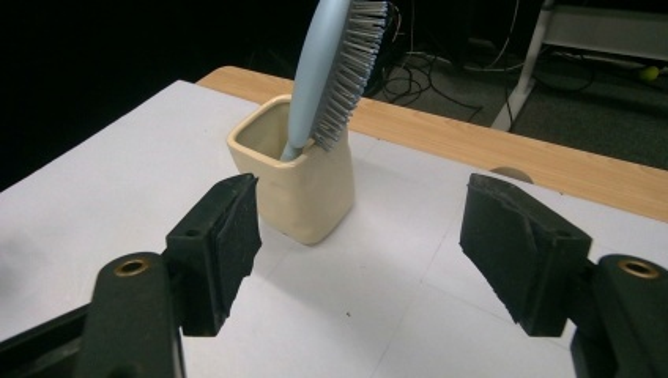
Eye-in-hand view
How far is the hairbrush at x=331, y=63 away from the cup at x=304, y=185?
The distance separating the hairbrush at x=331, y=63 and the cup at x=304, y=185 is roughly 0.099 meters.

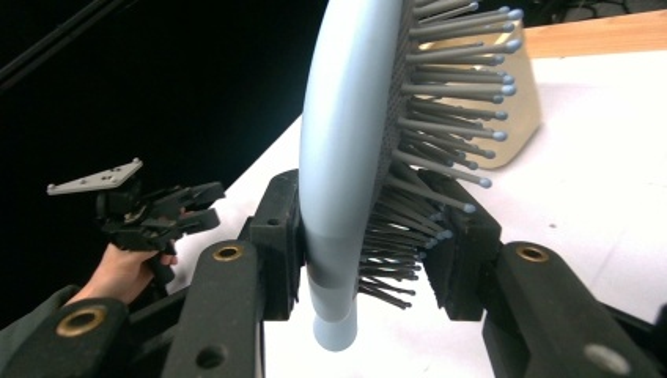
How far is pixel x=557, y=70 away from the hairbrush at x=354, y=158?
The distance separating pixel x=557, y=70 and the hairbrush at x=354, y=158 is roughly 0.391 meters.

